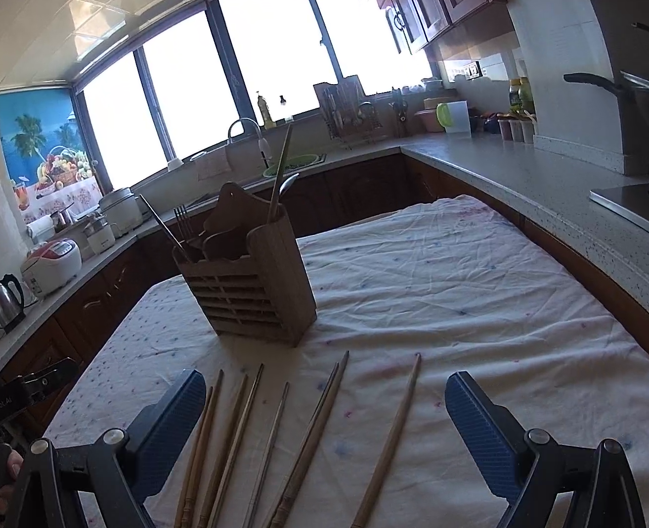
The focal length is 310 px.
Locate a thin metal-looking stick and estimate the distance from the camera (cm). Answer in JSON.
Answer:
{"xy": [266, 461], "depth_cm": 20.1}

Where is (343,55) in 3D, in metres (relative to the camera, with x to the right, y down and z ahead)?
(0.127, -1.386, 1.670)

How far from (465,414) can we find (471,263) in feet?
1.073

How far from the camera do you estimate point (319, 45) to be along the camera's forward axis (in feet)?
5.383

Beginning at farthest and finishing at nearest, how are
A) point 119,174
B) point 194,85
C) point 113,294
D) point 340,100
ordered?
point 119,174 → point 194,85 → point 340,100 → point 113,294

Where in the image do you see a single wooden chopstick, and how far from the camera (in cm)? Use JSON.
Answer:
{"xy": [386, 465], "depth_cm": 17.6}

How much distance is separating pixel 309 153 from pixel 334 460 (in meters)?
1.749

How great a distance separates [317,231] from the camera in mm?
1427

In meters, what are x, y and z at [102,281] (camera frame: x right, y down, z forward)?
(-1.023, 0.060, 1.132)

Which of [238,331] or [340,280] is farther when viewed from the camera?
[340,280]

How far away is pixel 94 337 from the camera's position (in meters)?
1.000

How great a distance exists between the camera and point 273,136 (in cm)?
171.7

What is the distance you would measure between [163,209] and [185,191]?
0.231 metres

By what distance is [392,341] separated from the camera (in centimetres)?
29.2

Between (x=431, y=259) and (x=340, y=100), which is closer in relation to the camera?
(x=431, y=259)

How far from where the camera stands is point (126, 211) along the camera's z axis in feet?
5.436

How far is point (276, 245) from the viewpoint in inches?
12.17

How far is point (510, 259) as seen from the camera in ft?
1.142

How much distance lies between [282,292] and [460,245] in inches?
10.73
